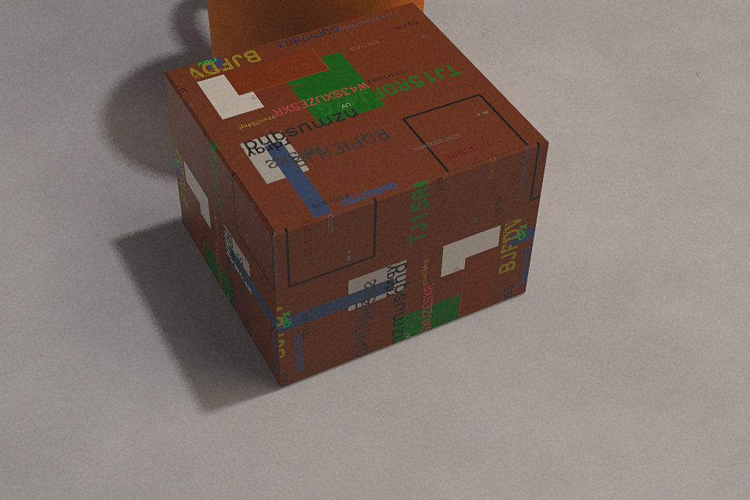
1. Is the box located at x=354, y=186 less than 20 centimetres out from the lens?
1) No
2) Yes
1)
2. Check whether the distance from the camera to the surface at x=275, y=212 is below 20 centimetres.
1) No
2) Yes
1)
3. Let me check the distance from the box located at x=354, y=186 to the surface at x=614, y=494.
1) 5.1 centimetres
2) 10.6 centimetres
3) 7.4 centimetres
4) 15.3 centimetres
2)
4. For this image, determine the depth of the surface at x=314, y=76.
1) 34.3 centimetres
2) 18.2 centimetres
1)
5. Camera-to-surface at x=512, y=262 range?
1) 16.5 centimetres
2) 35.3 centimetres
2)
